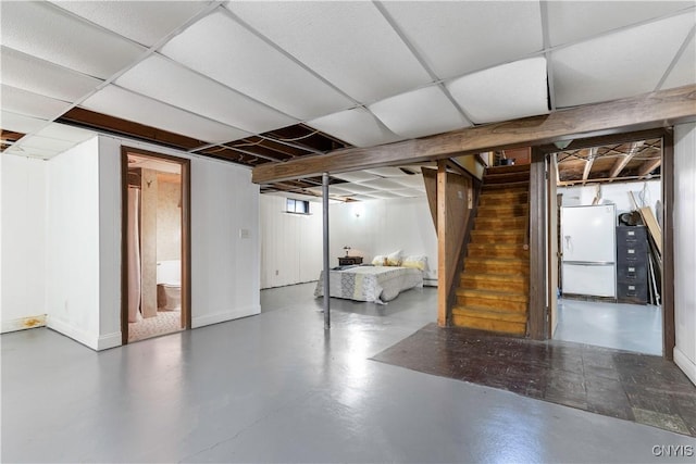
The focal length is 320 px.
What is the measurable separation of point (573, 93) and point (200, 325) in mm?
4912

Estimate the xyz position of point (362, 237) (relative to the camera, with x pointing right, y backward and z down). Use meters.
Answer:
(0.43, -9.48, 0.16)

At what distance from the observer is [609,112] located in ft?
8.84

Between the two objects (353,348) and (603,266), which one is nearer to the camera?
(353,348)

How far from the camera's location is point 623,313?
16.7ft

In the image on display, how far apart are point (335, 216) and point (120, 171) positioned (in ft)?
22.1

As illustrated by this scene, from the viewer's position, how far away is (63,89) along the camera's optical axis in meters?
2.46

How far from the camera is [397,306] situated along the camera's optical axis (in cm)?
574

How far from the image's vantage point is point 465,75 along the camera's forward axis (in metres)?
2.32

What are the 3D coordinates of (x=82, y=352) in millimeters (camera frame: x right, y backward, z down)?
(-2856, -3479, 1296)

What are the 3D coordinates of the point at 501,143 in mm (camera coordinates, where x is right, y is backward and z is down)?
(1514, -3188, -867)

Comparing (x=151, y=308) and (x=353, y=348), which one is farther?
(x=151, y=308)

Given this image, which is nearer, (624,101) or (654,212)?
(624,101)

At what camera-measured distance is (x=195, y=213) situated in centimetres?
450

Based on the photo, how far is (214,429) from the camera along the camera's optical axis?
2.06 meters

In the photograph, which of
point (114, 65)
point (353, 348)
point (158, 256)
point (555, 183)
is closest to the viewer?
point (114, 65)

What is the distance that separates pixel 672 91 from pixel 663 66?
51cm

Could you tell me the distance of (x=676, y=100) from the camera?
2.46 meters

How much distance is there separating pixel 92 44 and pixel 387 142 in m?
2.83

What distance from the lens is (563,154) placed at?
17.5ft

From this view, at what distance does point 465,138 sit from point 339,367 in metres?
2.62

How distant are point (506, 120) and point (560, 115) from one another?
17.4 inches

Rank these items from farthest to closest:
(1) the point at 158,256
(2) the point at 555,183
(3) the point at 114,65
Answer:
(1) the point at 158,256 → (2) the point at 555,183 → (3) the point at 114,65
